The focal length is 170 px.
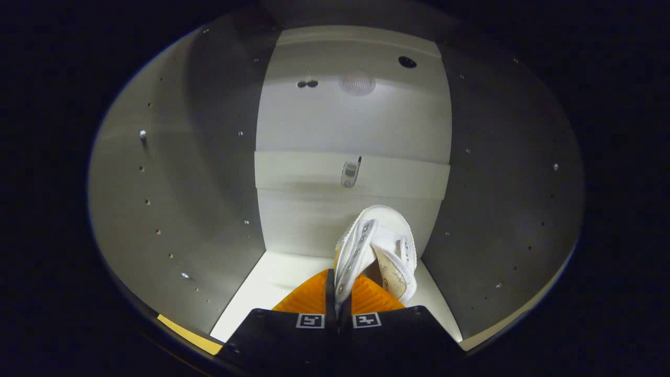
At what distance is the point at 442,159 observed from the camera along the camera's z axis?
0.814 ft

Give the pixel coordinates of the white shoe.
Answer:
(377,252)

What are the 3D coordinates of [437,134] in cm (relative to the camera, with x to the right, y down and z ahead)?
(16.3, -11.5, 23.6)

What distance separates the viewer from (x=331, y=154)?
249 mm

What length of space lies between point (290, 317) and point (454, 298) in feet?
0.846

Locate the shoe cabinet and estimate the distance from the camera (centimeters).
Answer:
(356, 130), 24.2 centimeters

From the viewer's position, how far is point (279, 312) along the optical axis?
66 mm

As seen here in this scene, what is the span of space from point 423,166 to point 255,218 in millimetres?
302

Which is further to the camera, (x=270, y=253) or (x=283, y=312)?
(x=270, y=253)

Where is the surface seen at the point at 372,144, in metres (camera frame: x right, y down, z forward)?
(0.049, -0.088, 0.247)

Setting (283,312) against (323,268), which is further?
(323,268)

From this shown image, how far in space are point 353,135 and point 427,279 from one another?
1.039 ft

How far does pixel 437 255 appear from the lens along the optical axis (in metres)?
0.261

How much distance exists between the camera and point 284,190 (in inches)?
10.61

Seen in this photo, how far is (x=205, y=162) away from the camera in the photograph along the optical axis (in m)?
0.147

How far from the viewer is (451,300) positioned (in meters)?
0.176

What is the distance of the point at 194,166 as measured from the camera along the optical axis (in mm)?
129

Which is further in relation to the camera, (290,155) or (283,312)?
(290,155)

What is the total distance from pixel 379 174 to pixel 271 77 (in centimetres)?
26.9
